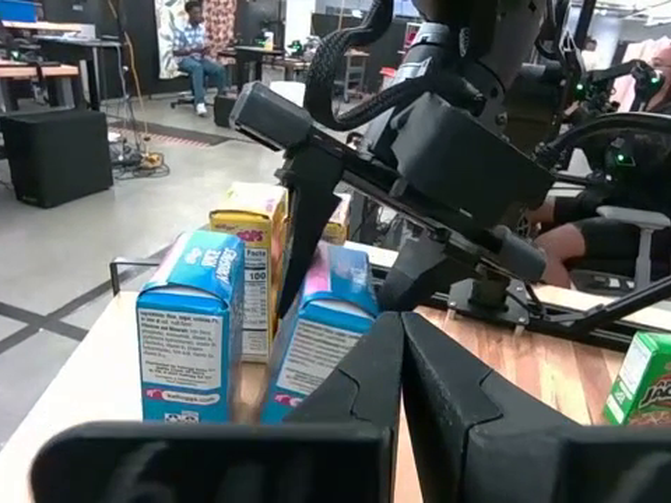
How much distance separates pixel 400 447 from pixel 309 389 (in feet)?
1.005

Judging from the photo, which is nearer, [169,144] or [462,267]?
[462,267]

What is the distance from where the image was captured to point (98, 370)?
336 millimetres

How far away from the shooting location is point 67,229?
9.560 feet

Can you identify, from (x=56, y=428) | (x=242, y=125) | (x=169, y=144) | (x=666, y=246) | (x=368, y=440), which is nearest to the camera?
(x=368, y=440)

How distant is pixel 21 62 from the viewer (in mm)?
3368

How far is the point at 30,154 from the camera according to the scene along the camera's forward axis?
3.032m

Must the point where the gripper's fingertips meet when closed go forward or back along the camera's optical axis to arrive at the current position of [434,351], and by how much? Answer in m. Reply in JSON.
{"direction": "back", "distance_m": 0.027}

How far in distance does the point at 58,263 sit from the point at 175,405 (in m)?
2.700

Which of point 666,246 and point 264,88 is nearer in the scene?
point 264,88

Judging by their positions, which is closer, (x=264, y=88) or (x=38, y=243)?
(x=264, y=88)

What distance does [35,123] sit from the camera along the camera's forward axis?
2.951m

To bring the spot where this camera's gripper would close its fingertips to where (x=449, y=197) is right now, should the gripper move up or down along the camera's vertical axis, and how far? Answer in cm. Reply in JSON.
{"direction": "up", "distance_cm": 4.2}

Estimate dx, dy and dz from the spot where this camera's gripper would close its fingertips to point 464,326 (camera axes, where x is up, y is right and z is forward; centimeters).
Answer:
(-9.6, 18.5, 58.5)

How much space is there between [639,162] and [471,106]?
5.745ft

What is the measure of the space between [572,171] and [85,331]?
86.97 inches

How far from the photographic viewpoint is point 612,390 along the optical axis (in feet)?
1.723

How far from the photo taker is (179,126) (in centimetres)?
549.4

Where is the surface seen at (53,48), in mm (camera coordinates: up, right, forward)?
(1573, -2171, 3621)

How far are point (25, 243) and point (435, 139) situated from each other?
3101mm

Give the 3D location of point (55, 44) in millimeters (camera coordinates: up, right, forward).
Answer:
(1600, -2152, 3607)

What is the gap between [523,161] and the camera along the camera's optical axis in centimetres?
17.3

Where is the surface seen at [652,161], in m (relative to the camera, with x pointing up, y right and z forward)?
(0.330, 1.156, 1.573)

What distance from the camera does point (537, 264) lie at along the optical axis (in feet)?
0.792

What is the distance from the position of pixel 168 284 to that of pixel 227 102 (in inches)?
229.55

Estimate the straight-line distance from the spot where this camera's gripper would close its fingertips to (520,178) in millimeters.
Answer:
101

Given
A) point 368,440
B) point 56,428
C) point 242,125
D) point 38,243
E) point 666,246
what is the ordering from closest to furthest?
point 368,440 → point 242,125 → point 56,428 → point 666,246 → point 38,243
